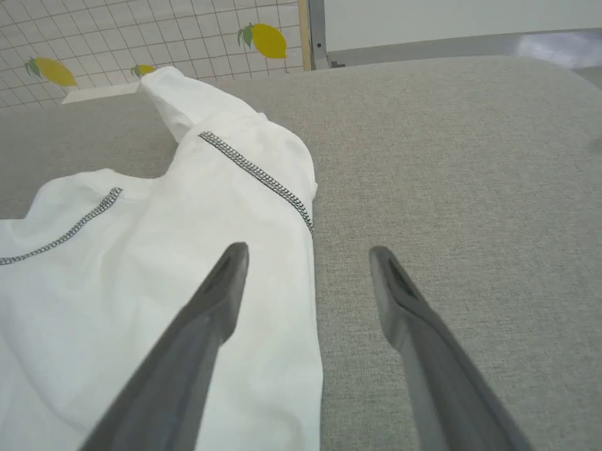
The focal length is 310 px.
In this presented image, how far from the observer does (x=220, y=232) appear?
19.1cm

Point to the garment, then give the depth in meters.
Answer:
[146, 270], 0.182 meters

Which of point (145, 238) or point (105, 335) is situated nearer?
point (105, 335)

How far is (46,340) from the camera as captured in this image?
16.6cm

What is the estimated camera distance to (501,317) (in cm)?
16.6

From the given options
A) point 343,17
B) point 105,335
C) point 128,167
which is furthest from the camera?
point 343,17

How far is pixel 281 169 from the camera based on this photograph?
0.707 feet

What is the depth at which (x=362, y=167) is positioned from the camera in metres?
0.244

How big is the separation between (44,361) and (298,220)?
0.162 meters

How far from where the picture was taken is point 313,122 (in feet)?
0.944

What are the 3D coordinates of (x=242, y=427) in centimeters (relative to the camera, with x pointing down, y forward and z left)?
(9.2, 13.9, 2.6)

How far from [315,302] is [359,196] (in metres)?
0.087

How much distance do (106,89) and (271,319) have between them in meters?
0.975

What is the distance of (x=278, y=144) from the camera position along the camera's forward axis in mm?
224

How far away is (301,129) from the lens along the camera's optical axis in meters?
0.282

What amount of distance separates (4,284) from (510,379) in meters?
0.289

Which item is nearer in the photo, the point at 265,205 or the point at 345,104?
the point at 265,205

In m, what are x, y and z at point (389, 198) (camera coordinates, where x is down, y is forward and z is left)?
(-0.019, 0.222, -0.063)
